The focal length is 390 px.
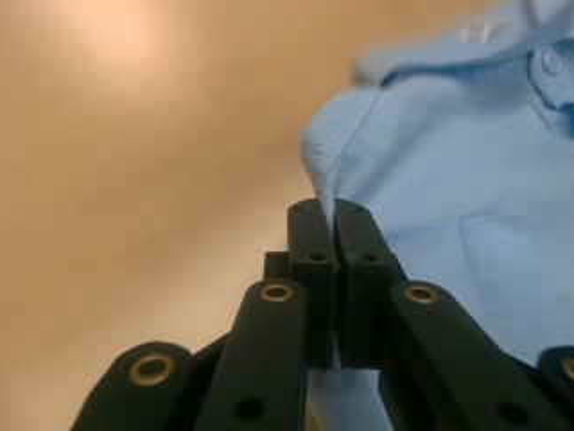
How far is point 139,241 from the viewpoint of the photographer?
5.66 inches

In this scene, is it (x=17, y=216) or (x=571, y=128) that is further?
(x=571, y=128)

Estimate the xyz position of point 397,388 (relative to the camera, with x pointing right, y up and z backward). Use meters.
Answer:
(0.020, -0.032, -0.072)

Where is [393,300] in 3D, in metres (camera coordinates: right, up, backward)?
(0.020, -0.016, -0.072)

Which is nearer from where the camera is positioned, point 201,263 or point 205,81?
point 201,263

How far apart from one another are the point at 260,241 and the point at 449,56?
126mm

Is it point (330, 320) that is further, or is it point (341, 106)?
point (341, 106)

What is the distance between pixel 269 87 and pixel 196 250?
86 millimetres

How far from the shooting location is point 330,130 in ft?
0.53

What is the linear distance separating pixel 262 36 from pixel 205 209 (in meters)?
0.10

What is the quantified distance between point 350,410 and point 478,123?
0.14m

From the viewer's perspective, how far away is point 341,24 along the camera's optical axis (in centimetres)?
20.5

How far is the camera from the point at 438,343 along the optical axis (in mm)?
60

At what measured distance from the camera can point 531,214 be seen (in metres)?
0.16

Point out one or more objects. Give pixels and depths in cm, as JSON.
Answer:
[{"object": "shirt", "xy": [519, 207], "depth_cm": 15.9}]

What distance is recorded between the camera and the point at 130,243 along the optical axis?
0.14 meters

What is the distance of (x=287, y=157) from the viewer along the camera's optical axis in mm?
164

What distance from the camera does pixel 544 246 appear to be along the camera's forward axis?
5.90 inches
